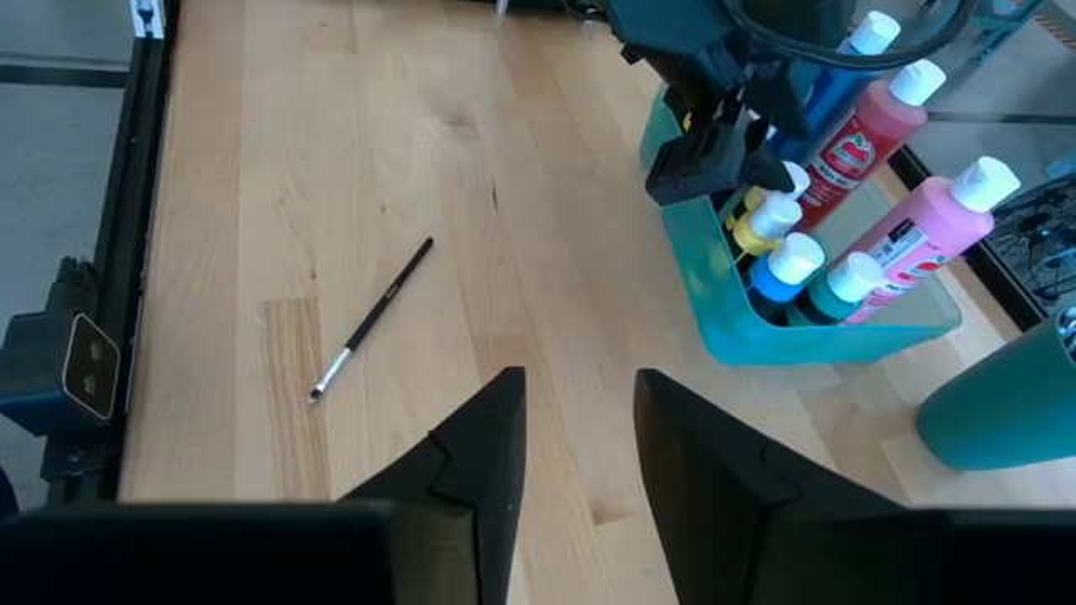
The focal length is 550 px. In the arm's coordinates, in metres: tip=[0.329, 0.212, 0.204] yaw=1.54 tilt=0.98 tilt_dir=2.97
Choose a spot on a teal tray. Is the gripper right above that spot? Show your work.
Teal tray: pixel (745, 341)
Where the gripper would land: (466, 565)
Error right in the image: about 0.178 m
Error up in the image: about 0.142 m
Image right, in the arm's axes = (cos(yaw), sin(yaw)) = (cos(1.54), sin(1.54)) = (0.031, 1.000)
Image up, in the arm's axes = (-sin(yaw), cos(yaw)) = (-1.000, 0.031)
Move = error right * image right + error up * image up = 0.178 * (0.031, 1.000) + 0.142 * (-1.000, 0.031) = (-0.136, 0.182) m
New position = tip + move = (0.329, 0.212) + (-0.136, 0.182) = (0.193, 0.394) m
Length of the move = sqrt((-0.136)^2 + 0.182^2) = 0.227 m
Lined up (within 0.02 m)? 0.227 >= 0.02, so no
